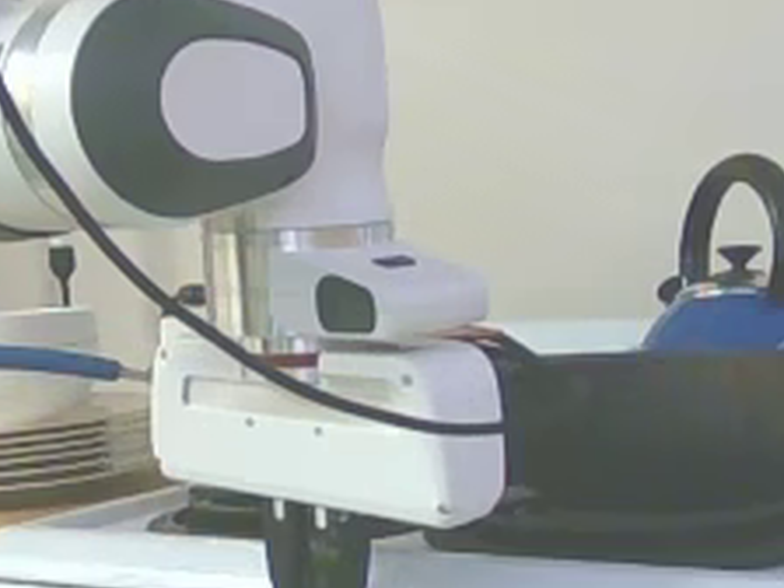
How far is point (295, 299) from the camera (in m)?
0.581
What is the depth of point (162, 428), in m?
0.687
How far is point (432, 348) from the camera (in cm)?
57.3
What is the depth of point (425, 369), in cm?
56.0
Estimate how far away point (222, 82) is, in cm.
51.8
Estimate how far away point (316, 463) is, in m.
0.616
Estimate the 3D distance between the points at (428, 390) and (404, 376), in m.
0.012
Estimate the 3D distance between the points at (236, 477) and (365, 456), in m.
0.088
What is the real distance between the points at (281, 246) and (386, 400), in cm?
7.8
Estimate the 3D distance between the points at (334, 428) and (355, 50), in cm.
16.1
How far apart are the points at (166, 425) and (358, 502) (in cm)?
13.2
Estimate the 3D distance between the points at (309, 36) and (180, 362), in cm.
17.9
